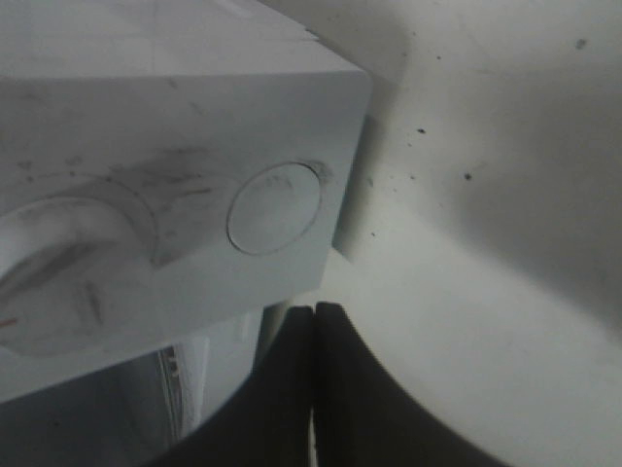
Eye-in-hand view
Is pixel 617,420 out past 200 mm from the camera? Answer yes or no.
No.
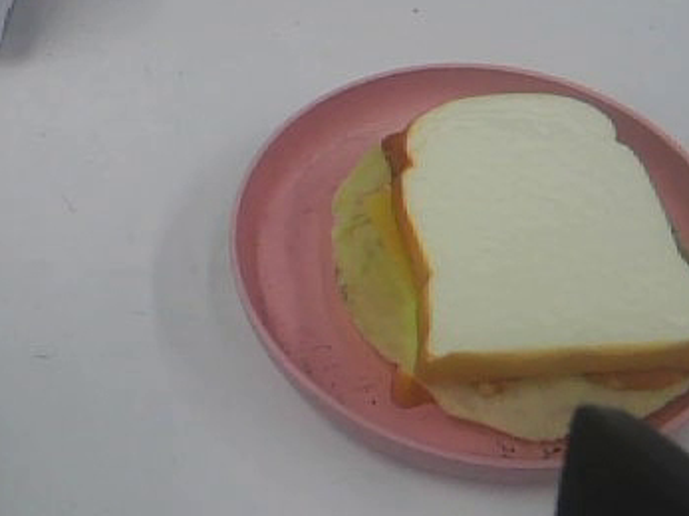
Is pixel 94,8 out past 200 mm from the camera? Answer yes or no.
Yes.
